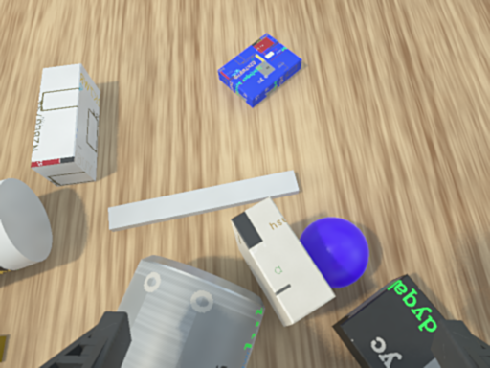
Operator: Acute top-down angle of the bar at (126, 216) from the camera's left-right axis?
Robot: 11 degrees
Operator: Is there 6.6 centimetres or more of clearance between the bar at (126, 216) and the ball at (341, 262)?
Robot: no
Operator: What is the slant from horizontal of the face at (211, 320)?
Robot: 25 degrees
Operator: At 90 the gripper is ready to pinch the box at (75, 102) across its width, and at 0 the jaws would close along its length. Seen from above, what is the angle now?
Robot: 82 degrees
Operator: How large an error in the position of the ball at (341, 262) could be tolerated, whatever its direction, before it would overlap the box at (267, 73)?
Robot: 11.0 centimetres
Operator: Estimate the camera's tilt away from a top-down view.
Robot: 23 degrees
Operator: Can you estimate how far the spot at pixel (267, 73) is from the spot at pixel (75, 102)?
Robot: 14.6 centimetres
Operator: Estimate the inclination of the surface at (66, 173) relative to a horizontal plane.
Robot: 90 degrees
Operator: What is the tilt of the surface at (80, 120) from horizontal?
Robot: 88 degrees
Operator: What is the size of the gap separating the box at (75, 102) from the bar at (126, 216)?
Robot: 2.8 centimetres
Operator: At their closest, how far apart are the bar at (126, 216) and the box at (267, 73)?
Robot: 6.3 centimetres
